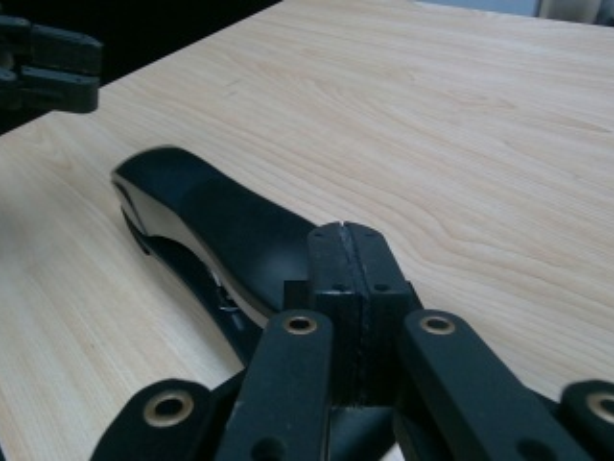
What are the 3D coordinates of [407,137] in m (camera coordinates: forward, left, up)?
(0.339, -0.082, 0.076)

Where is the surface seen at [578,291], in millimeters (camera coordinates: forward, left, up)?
(220, -144, -32)

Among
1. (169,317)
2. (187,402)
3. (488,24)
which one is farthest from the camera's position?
(488,24)

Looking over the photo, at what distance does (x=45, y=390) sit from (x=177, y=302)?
0.081 m

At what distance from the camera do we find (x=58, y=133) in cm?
43.2

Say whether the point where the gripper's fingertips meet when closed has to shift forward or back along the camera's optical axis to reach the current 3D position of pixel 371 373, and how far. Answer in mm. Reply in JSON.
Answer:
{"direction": "back", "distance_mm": 40}

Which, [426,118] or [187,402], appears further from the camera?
[426,118]

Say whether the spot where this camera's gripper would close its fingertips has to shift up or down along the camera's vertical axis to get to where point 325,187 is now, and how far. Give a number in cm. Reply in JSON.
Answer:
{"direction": "up", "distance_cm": 3.8}

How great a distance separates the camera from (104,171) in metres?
0.366

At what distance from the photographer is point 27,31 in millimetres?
264

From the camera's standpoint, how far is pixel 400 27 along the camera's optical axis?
0.495m

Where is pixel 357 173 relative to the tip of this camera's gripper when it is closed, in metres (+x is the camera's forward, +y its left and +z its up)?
(0.203, -0.030, 0.049)

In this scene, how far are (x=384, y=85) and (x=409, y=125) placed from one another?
77 millimetres

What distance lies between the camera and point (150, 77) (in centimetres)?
49.9

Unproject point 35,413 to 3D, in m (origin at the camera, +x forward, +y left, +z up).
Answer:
(0.214, 0.140, -0.095)

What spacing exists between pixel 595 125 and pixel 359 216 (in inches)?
7.85

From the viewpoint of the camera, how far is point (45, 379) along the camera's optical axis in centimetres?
22.7

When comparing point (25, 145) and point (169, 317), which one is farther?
point (25, 145)

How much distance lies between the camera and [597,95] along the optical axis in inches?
13.54

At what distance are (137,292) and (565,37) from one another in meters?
0.465

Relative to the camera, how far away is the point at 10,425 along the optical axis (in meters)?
0.211

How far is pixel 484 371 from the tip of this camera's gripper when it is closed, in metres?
0.063

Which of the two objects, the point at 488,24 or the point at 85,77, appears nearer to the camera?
the point at 85,77

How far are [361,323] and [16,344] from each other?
260 mm

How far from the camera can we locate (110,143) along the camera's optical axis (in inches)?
15.79

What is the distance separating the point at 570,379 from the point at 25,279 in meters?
0.330

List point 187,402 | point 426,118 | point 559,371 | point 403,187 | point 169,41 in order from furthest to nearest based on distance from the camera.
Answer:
point 169,41 → point 426,118 → point 403,187 → point 559,371 → point 187,402
